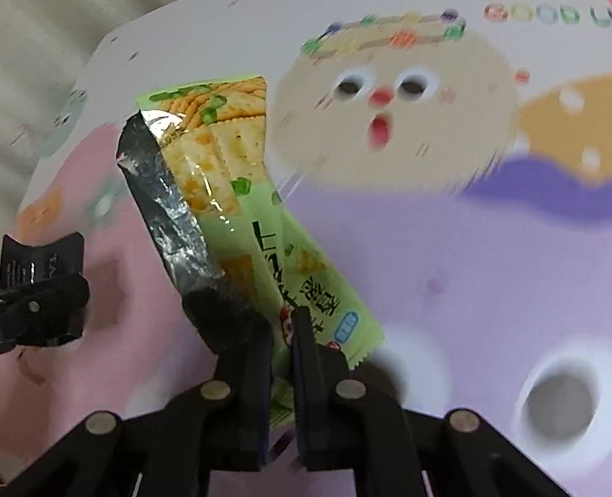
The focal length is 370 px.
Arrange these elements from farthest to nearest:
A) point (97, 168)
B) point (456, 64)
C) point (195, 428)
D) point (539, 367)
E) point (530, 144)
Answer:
point (97, 168), point (456, 64), point (530, 144), point (539, 367), point (195, 428)

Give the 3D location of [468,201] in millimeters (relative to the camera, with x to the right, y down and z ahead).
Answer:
(87, -24, 184)

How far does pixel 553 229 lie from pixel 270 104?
0.21 meters

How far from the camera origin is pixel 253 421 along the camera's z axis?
7.1 centimetres

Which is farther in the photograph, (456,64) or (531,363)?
(456,64)

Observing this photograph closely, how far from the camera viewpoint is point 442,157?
19.7 cm

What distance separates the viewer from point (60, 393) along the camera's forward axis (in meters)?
0.25

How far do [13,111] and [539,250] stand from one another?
1.954 feet

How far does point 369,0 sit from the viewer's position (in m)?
0.26

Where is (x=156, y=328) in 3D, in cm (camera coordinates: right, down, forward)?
(-10.0, 5.6, 23.3)

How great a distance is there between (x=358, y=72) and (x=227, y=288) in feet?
0.65

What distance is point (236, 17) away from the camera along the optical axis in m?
0.33

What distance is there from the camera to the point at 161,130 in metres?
0.10

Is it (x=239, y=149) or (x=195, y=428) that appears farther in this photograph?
(x=239, y=149)

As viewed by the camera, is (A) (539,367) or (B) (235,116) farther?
(A) (539,367)

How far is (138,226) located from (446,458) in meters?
0.27

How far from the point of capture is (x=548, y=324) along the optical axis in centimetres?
14.9

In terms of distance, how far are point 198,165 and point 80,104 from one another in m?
0.44

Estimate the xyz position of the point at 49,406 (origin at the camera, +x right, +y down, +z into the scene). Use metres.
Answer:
(-0.227, 0.149, 0.253)

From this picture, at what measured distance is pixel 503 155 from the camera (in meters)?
0.18

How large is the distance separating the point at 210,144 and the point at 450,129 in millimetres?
155

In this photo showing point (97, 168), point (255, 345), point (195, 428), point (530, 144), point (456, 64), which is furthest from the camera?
point (97, 168)

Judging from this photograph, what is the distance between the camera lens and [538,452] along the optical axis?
0.13 metres
